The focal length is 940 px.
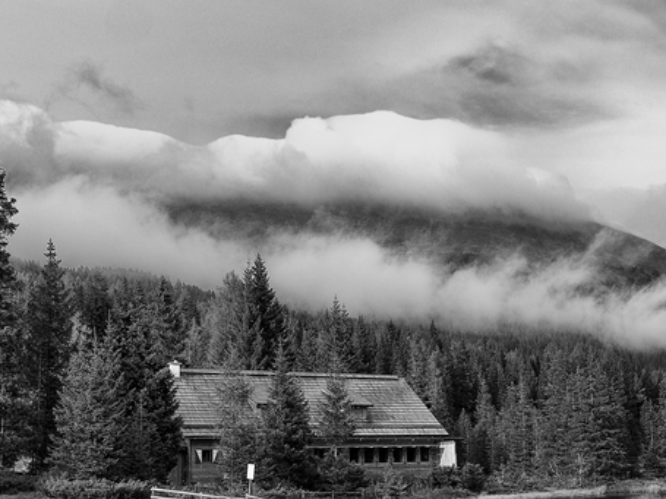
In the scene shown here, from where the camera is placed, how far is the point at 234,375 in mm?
71520

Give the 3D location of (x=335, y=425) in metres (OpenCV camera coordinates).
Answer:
(0.29, 12.39, 65.82)

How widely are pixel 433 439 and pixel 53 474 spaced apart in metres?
31.1

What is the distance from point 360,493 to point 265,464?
289 inches

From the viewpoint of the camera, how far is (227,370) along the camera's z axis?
7397 cm

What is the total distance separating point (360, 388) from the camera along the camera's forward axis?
7684cm

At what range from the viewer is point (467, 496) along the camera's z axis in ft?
228

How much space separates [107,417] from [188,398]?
1629 cm

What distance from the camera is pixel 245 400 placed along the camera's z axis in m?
65.4

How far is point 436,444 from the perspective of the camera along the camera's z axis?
74.5m

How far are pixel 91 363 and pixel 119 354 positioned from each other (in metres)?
3.06

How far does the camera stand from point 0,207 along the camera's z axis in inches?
2319

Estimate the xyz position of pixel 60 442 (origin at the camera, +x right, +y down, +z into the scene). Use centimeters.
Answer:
(-1510, 1098, 5477)

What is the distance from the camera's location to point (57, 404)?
2567 inches

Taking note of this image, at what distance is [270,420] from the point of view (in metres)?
58.8

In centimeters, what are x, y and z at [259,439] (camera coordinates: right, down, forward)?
(-437, 1174, 5806)
